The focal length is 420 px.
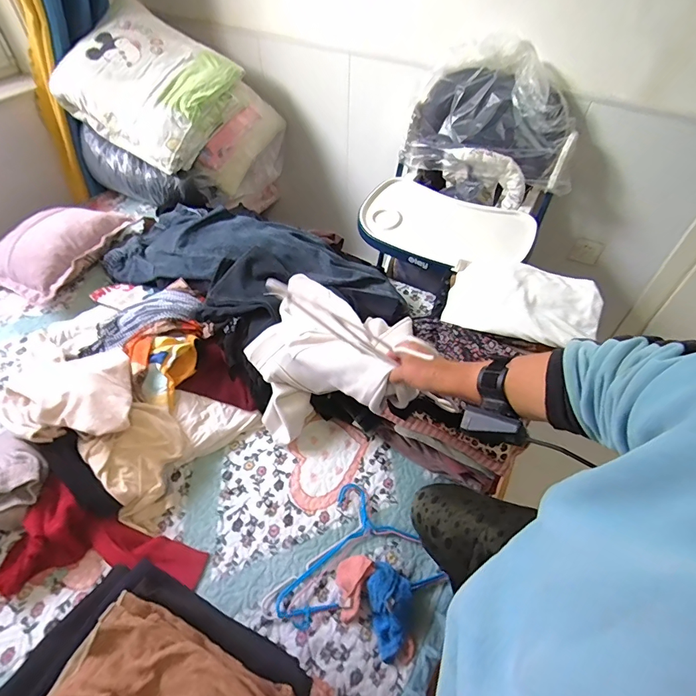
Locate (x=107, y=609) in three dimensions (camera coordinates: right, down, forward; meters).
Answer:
(-0.349, 0.381, 0.604)

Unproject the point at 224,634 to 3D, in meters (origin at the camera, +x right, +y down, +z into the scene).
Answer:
(-0.187, 0.436, 0.631)

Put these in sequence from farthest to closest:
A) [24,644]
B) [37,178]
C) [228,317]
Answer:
[37,178] > [228,317] > [24,644]

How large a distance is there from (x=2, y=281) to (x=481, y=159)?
151.4 cm

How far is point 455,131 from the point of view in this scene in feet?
4.146

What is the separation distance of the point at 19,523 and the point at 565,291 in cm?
122.8

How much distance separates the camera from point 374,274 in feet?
4.194

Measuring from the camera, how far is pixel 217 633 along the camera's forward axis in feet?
2.074

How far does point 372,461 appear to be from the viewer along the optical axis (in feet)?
3.134

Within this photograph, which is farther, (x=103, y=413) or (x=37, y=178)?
(x=37, y=178)

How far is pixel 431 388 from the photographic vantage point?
0.558 metres

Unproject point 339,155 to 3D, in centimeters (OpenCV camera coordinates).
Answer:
(-3.4, -78.4, 168.8)

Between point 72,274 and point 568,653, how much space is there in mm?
1449

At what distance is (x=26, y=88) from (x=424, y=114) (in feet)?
5.030

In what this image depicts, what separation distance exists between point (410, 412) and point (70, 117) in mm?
1605

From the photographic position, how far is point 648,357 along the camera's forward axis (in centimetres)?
34.1

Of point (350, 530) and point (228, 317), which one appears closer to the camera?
point (350, 530)

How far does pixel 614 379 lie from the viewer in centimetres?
35.7

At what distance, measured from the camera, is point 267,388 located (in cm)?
99.0

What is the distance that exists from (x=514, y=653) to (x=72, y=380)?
3.083 ft

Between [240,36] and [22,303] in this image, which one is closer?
[22,303]

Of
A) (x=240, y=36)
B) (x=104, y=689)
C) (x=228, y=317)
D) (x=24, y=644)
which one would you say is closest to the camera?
(x=104, y=689)

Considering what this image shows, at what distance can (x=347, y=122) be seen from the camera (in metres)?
1.578
